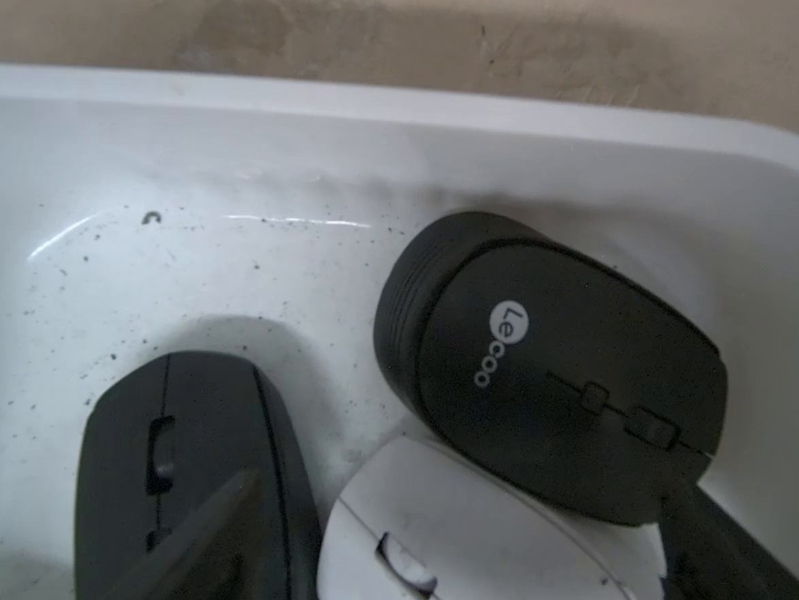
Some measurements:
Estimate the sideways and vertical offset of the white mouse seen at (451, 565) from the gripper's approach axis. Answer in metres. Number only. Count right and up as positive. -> -0.003, -0.031
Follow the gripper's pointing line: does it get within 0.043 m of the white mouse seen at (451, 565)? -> yes
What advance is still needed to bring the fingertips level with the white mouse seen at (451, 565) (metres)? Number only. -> 0.006
